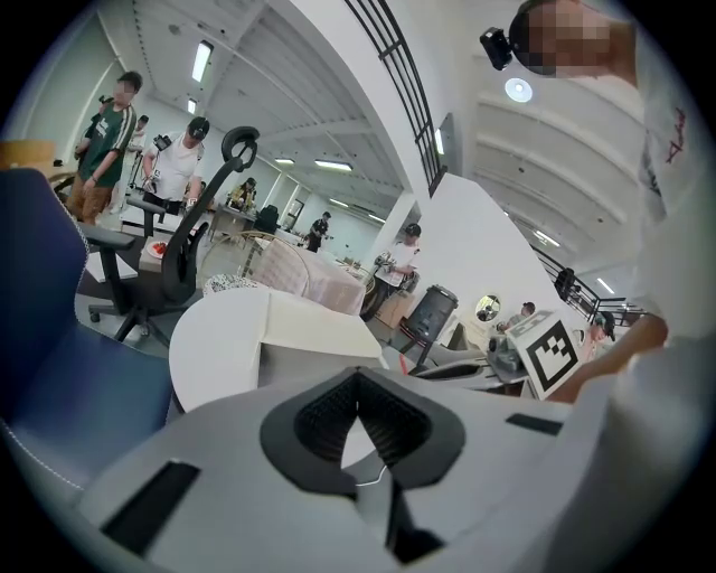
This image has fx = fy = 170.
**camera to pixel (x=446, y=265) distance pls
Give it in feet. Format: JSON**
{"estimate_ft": 10.8}

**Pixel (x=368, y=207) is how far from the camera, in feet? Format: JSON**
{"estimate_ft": 16.8}

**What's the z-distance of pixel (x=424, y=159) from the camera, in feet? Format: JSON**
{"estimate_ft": 9.2}

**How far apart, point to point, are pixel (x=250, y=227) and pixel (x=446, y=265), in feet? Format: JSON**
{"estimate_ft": 14.5}

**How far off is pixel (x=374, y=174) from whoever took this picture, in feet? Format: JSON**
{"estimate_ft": 11.4}

